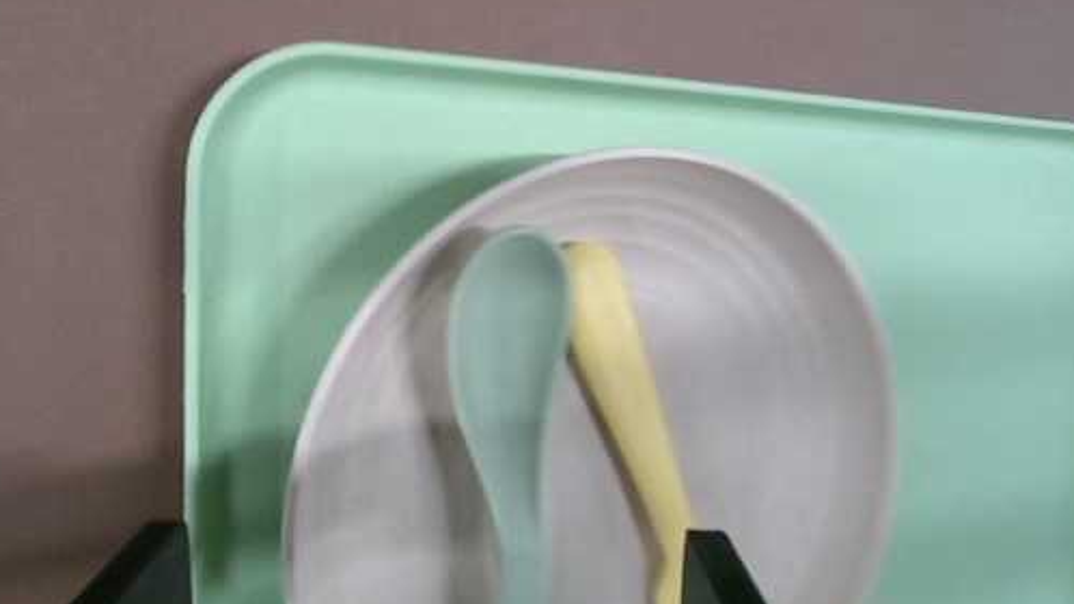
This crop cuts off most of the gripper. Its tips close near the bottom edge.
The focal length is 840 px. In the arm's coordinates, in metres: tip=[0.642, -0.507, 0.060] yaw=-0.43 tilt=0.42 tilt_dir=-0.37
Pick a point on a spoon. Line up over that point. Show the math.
Spoon: at (510, 305)
Going straight down, the gripper lands at: (366, 494)
Gap right in the picture ≈ 0.036 m
Gap up in the picture ≈ 0.047 m
Picture right, in the arm's axes = (cos(yaw), sin(yaw)) = (cos(-0.43), sin(-0.43)) = (0.909, -0.417)
Picture up, in the arm's axes = (-sin(yaw), cos(yaw)) = (0.417, 0.909)
Move = gap right × picture right + gap up × picture up = 0.036 × (0.909, -0.417) + 0.047 × (0.417, 0.909) = (0.052, 0.028) m
Goal = tip + move = (0.642, -0.507) + (0.052, 0.028) = (0.694, -0.479) m
Length of the move = √(0.052² + 0.028²) = 0.059 m
Lined up before the move (within 0.02 m)? 0.059 ≥ 0.02, so no
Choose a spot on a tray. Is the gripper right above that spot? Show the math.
Tray: at (997, 234)
Going straight down, the gripper lands at: (366, 494)
Gap right in the picture ≈ 0.250 m
Gap up in the picture ≈ 0.059 m
Picture right, in the arm's axes = (cos(yaw), sin(yaw)) = (cos(-0.43), sin(-0.43)) = (0.909, -0.417)
Picture up, in the arm's axes = (-sin(yaw), cos(yaw)) = (0.417, 0.909)
Move = gap right × picture right + gap up × picture up = 0.250 × (0.909, -0.417) + 0.059 × (0.417, 0.909) = (0.252, -0.051) m
Goal = tip + move = (0.642, -0.507) + (0.252, -0.051) = (0.894, -0.558) m
Length of the move = √(0.252² + (-0.051)²) = 0.257 m
Lined up (within 0.02 m)? 0.257 ≥ 0.02, so no
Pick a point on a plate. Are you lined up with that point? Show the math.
Plate: at (753, 309)
Going straight down, the gripper lands at: (366, 494)
Gap right in the picture ≈ 0.123 m
Gap up in the picture ≈ 0.040 m
Picture right, in the arm's axes = (cos(yaw), sin(yaw)) = (cos(-0.43), sin(-0.43)) = (0.909, -0.417)
Picture up, in the arm's axes = (-sin(yaw), cos(yaw)) = (0.417, 0.909)
Move = gap right × picture right + gap up × picture up = 0.123 × (0.909, -0.417) + 0.040 × (0.417, 0.909) = (0.128, -0.015) m
Goal = tip + move = (0.642, -0.507) + (0.128, -0.015) = (0.770, -0.522) m
Length of the move = √(0.128² + (-0.015)²) = 0.129 m
Lined up (within 0.02 m)? 0.129 ≥ 0.02, so no
